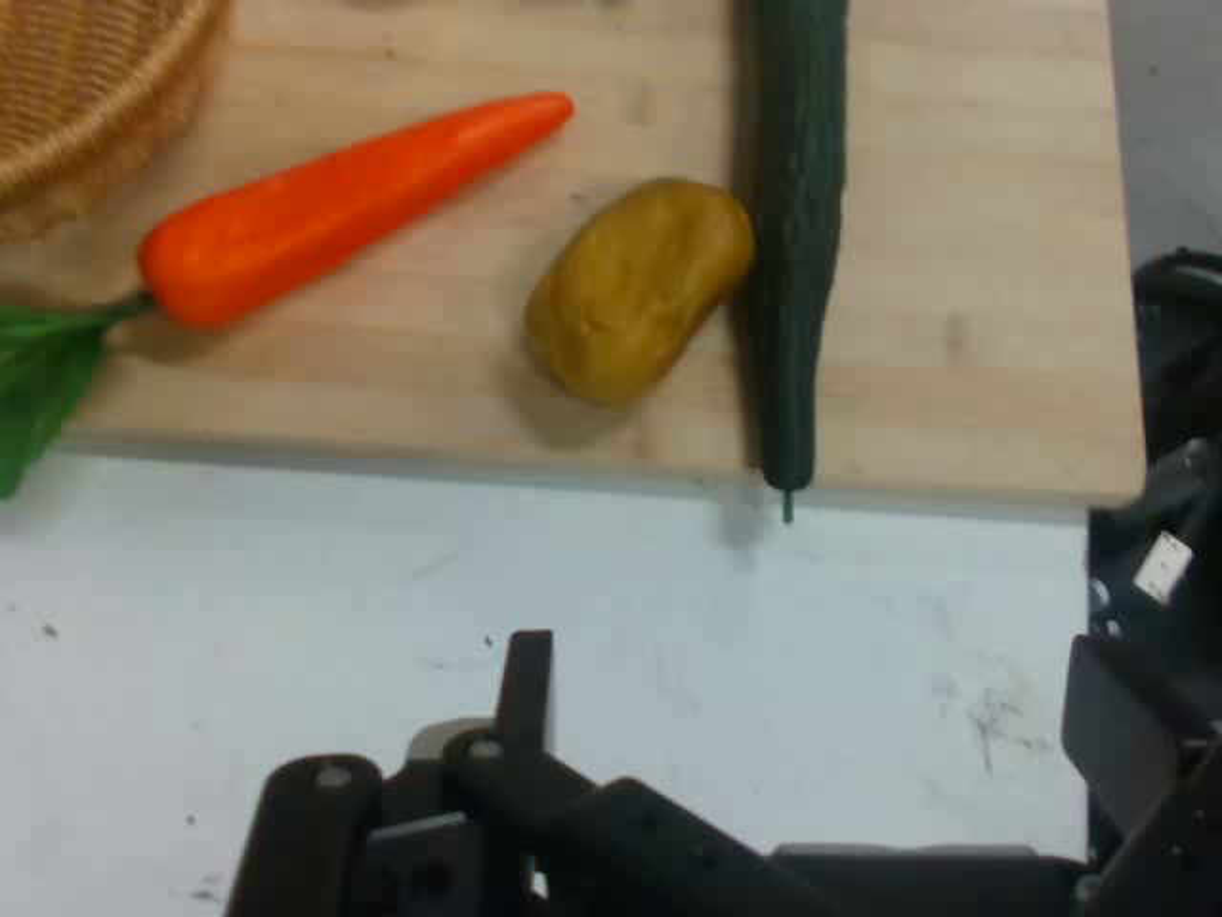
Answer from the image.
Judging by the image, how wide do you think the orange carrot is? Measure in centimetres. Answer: 3.4 centimetres
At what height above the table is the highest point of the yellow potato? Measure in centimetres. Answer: 6.2 centimetres
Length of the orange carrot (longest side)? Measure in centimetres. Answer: 16.7 centimetres
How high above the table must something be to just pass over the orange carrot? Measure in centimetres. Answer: 5.0 centimetres
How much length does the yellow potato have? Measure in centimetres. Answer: 8.7 centimetres
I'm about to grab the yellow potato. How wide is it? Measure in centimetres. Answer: 5.2 centimetres
